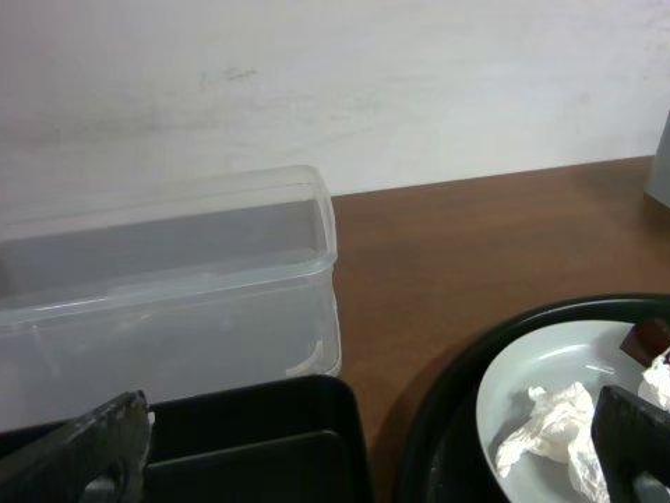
Out of the surface at (607, 199) and the surface at (426, 331), closest to the camera is the surface at (426, 331).
The real-world distance between the surface at (605, 231) and the surface at (529, 46) is approximately 26.0cm.
Along the camera's viewing axis, the surface at (529, 46) is 55.6cm out.
